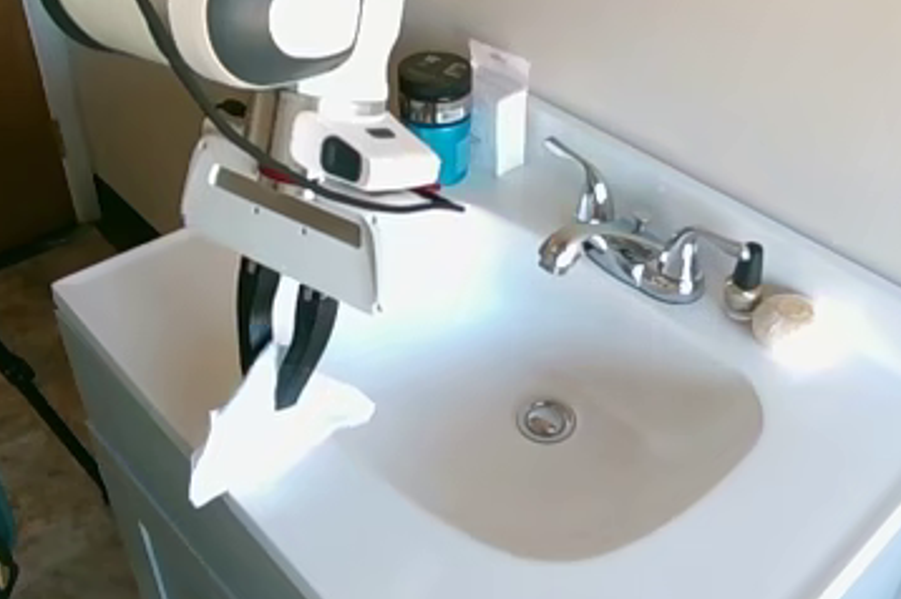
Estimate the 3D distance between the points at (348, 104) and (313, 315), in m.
0.142
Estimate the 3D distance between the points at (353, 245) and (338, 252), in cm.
1.4
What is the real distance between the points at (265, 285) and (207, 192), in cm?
7.7
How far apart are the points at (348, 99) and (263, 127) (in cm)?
5.5
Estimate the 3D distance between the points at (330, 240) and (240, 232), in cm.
8.6
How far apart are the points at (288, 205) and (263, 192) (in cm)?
2.5
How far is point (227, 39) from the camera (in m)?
0.513
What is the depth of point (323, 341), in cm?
67.0
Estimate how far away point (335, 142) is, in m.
0.596
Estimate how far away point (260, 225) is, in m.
0.664
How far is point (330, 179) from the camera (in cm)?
61.0
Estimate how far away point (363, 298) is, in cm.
61.3
